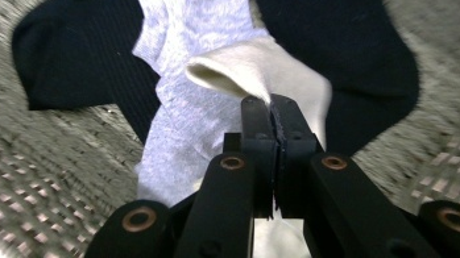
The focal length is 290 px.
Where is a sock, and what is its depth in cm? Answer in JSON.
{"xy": [326, 17], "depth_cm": 17.5}
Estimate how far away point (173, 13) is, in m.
0.16
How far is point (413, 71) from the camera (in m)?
0.18
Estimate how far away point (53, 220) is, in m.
0.16
